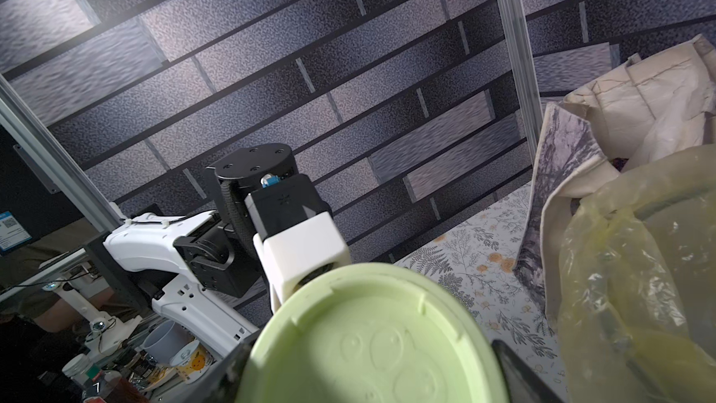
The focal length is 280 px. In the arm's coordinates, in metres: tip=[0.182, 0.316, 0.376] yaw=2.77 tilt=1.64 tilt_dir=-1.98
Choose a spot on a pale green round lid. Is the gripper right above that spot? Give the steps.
Pale green round lid: at (372, 365)
Going straight down, the gripper lands at: (368, 358)
Error right in the picture ≈ 0.003 m
Error up in the picture ≈ -0.005 m
Picture right, in the arm's axes = (cos(yaw), sin(yaw)) = (cos(2.77), sin(2.77)) = (-0.932, 0.363)
Picture up, in the arm's axes = (-sin(yaw), cos(yaw)) = (-0.363, -0.932)
Move = error right × picture right + error up × picture up = 0.003 × (-0.932, 0.363) + (-0.005) × (-0.363, -0.932) = (-0.001, 0.006) m
Goal = tip + move = (0.182, 0.316) + (-0.001, 0.006) = (0.181, 0.322) m
Distance to move = √((-0.001)² + 0.006²) = 0.006 m
Lined up (within 0.02 m)? 0.006 < 0.02, so yes
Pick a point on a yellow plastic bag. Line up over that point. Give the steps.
Yellow plastic bag: at (658, 262)
Going straight down, the gripper lands at: (368, 358)
Error right in the picture ≈ 0.170 m
Error up in the picture ≈ 0.090 m
Picture right, in the arm's axes = (cos(yaw), sin(yaw)) = (cos(2.77), sin(2.77)) = (-0.932, 0.363)
Picture up, in the arm's axes = (-sin(yaw), cos(yaw)) = (-0.363, -0.932)
Move = error right × picture right + error up × picture up = 0.170 × (-0.932, 0.363) + 0.090 × (-0.363, -0.932) = (-0.191, -0.022) m
Goal = tip + move = (0.182, 0.316) + (-0.191, -0.022) = (-0.009, 0.294) m
Distance to move = √((-0.191)² + (-0.022)²) = 0.192 m
Lined up before moving (within 0.02 m)? 0.192 ≥ 0.02, so no
